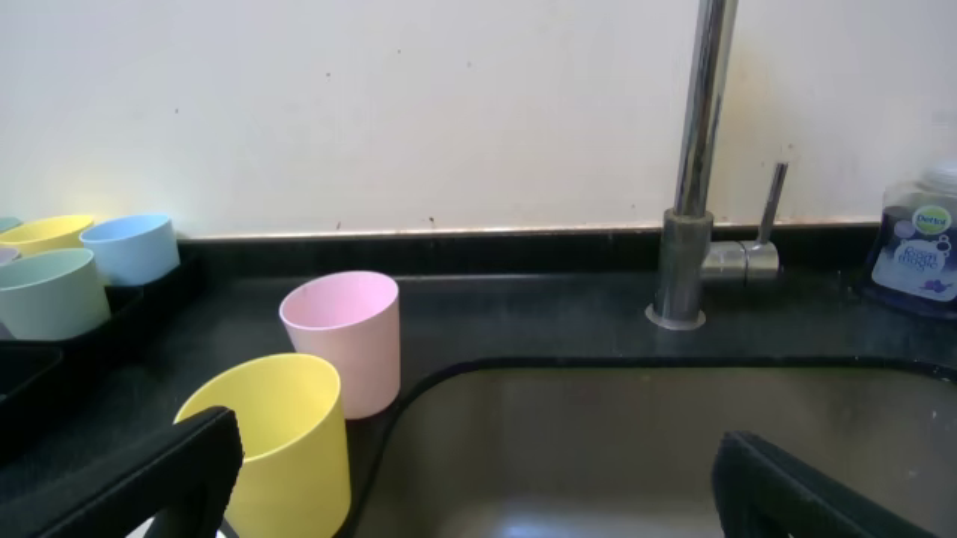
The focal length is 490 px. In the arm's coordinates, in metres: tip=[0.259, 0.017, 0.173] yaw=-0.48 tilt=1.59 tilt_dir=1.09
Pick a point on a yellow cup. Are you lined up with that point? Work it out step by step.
Yellow cup: at (280, 390)
Going straight down, the gripper lands: below the picture
Error right in the picture ≈ -0.121 m
Error up in the picture ≈ 0.138 m
Picture right, in the arm's axes = (cos(yaw), sin(yaw)) = (cos(-0.48), sin(-0.48)) = (0.887, -0.462)
Picture up, in the arm's axes = (-sin(yaw), cos(yaw)) = (0.462, 0.887)
Move = error right * picture right + error up * picture up = -0.121 * (0.887, -0.462) + 0.138 * (0.462, 0.887) = (-0.044, 0.178) m
New position = tip + move = (0.259, 0.017) + (-0.044, 0.178) = (0.215, 0.195) m
Length of the move = sqrt((-0.044)^2 + 0.178^2) = 0.183 m
Lined up (within 0.02 m)? 0.183 >= 0.02, so no
